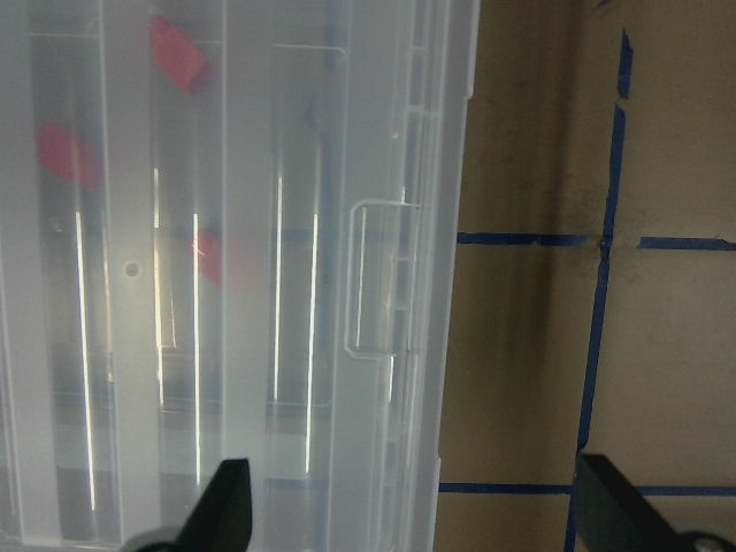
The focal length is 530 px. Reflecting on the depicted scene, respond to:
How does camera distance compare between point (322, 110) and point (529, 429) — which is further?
point (529, 429)

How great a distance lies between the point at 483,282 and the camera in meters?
0.465

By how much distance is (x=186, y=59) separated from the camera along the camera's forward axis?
376 millimetres

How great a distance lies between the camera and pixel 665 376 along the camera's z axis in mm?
481

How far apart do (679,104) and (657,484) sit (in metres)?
0.347

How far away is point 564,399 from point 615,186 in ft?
0.639

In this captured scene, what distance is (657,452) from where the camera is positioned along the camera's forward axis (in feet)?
1.628

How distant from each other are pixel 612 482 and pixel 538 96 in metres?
0.372

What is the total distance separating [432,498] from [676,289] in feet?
1.004

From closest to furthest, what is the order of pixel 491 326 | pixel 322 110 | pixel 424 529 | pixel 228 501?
pixel 228 501
pixel 424 529
pixel 322 110
pixel 491 326

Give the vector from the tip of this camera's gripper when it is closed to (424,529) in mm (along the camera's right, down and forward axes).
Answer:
(18, 89, 148)

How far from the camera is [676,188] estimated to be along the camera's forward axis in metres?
0.448

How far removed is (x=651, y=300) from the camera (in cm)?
46.8

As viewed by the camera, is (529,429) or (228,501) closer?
(228,501)

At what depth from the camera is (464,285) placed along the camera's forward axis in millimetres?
466

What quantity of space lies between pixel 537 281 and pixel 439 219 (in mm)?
224

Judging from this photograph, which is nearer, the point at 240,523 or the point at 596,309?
the point at 240,523

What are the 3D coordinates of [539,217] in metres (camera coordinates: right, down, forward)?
(0.141, -0.047, 0.454)

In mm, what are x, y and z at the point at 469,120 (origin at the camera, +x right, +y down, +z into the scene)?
(78, -125, 438)

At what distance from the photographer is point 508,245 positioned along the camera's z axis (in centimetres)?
45.9

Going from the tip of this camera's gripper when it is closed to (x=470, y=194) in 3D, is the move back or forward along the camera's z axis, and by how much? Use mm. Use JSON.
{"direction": "forward", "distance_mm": 291}

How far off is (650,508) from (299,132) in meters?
0.339

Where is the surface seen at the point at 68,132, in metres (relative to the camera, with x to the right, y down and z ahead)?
(-0.220, -0.100, 0.380)

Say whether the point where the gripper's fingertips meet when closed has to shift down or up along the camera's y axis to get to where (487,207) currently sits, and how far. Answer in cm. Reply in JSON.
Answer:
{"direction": "up", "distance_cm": 11.5}

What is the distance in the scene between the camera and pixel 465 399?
1.596ft

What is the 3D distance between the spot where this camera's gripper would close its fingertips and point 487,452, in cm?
36.6

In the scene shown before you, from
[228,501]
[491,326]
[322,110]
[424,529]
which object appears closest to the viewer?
[228,501]
